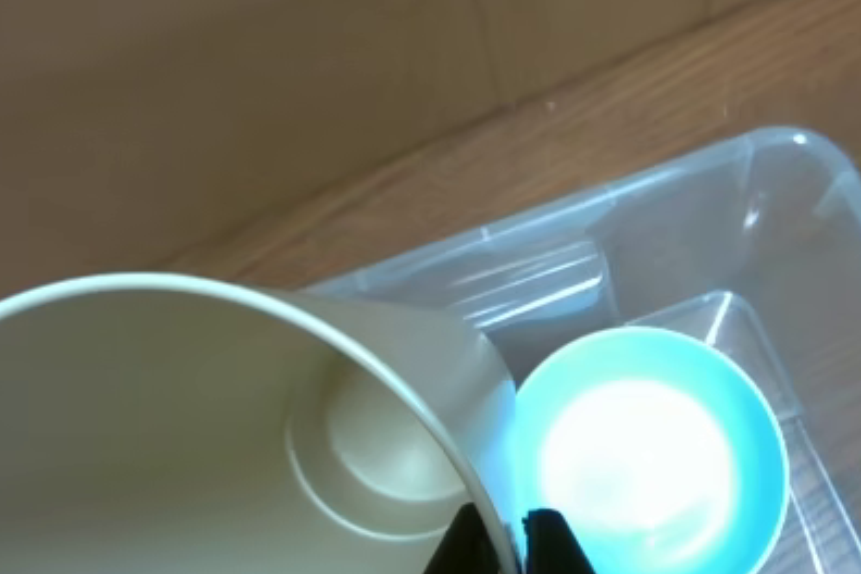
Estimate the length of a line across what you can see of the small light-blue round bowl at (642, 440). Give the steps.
Physical span ≈ 12.1 cm
Opposite edges: (555, 354), (755, 572)
Span in the image = √((755 - 555)² + (572 - 354)²) = 296 px
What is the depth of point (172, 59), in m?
0.317
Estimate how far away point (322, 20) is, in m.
0.331
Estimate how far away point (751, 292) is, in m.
0.372
